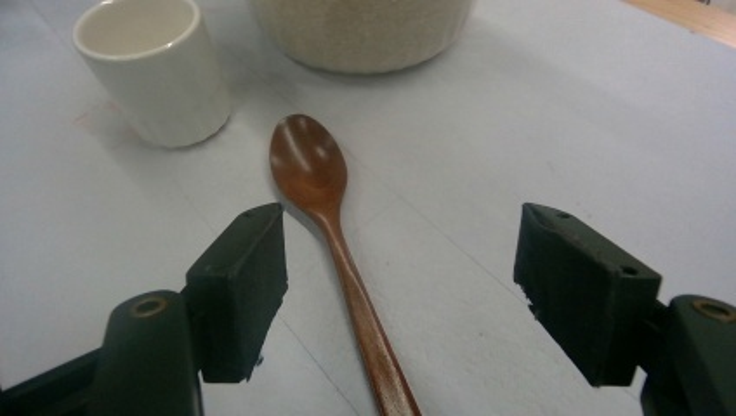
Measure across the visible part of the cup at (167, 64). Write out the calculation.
Actual span: about 5.8 cm
Endpoints: (107, 89), (212, 47)
Span in the image = sqrt((212 - 107)^2 + (89 - 47)^2) = 113 px
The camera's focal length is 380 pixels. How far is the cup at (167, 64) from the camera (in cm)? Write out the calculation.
Distance from the camera = focal length * actual span / span in the image = 380 * 5.8 / 113 = 19.5 cm
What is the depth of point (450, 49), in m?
0.29
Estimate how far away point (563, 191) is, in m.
0.22
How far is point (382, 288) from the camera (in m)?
0.19
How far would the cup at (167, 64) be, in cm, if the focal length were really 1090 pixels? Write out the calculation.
Distance from the camera = focal length * actual span / span in the image = 1090 * 5.8 / 113 = 55.9 cm
